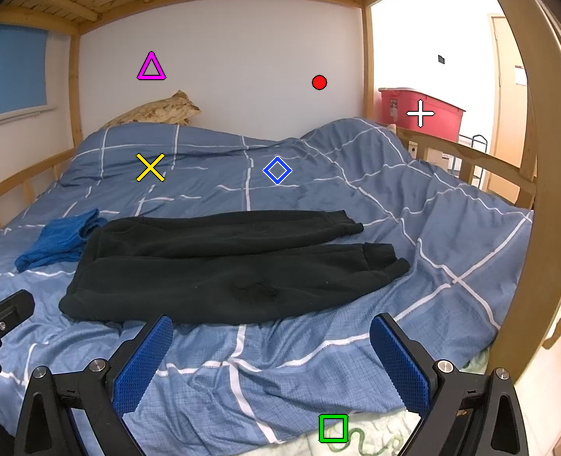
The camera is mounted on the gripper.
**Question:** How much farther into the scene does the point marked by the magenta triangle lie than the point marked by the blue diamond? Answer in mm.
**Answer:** 219 mm

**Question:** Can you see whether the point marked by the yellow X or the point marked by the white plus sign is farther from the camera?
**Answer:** the point marked by the white plus sign

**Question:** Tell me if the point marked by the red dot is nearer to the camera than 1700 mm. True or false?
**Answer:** true

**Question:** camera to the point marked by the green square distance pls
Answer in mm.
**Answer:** 164 mm

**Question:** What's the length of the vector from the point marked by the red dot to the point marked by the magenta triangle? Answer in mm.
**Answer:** 1003 mm

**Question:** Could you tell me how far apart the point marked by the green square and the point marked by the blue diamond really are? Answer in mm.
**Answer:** 751 mm

